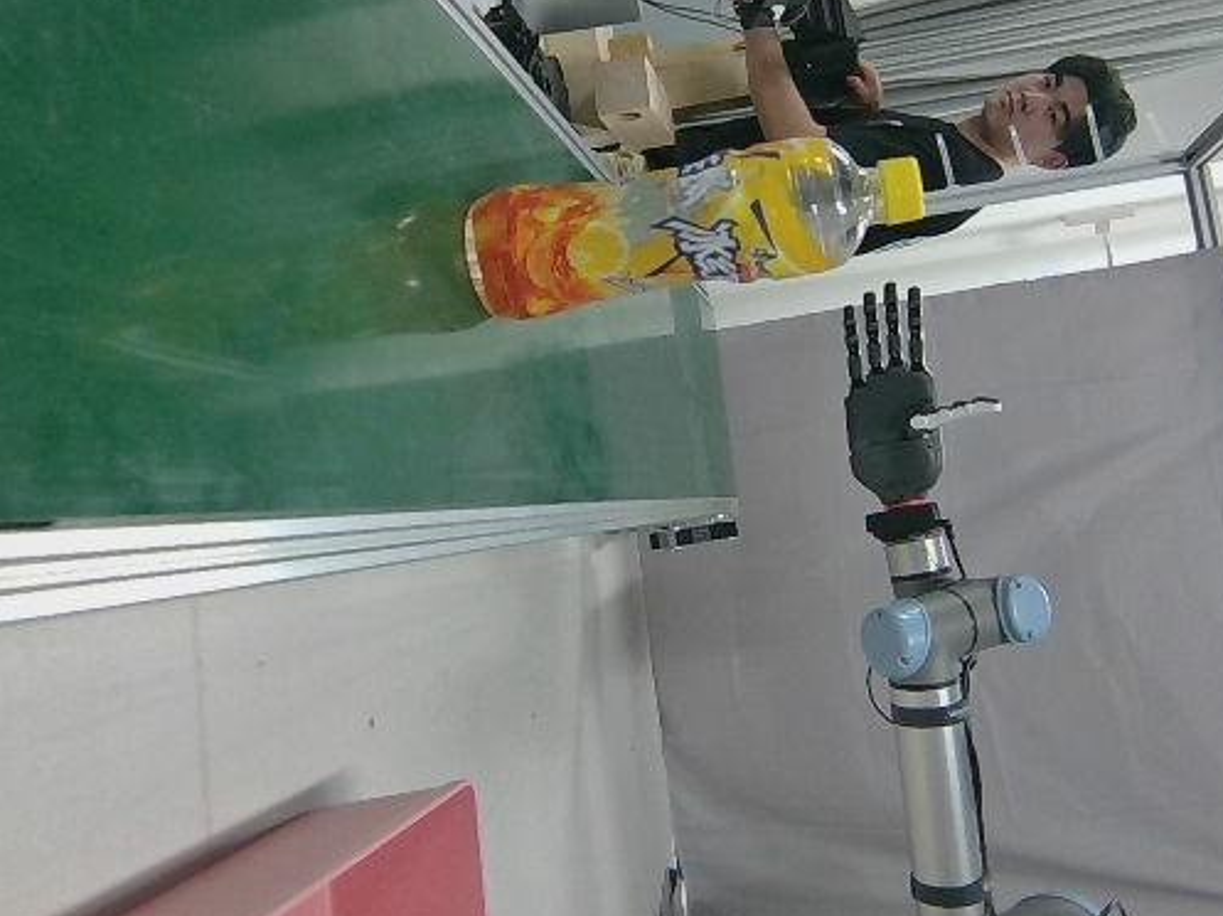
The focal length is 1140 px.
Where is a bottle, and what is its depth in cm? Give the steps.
Location: (778, 208)
Edge pixels: (469, 261), (921, 185)
Span in the image = √((921 − 469)² + (261 − 185)²) = 458 px
Real span ≈ 21.8 cm
Depth = focal length × real span ÷ span in the image = 1140 × 21.8 ÷ 458 = 54.3 cm
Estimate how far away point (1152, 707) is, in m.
1.588
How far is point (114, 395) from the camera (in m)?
0.264
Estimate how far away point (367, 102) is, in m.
0.441
